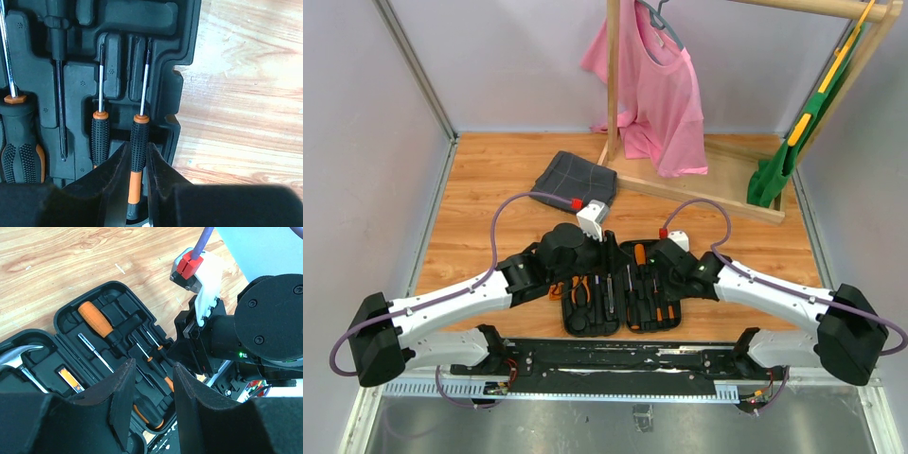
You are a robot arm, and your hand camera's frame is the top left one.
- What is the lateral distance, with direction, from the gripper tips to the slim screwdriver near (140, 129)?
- right by 1 millimetre
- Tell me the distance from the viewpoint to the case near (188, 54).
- 130 millimetres
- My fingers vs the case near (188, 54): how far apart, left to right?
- right by 31 millimetres
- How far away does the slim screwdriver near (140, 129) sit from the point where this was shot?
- 154 millimetres
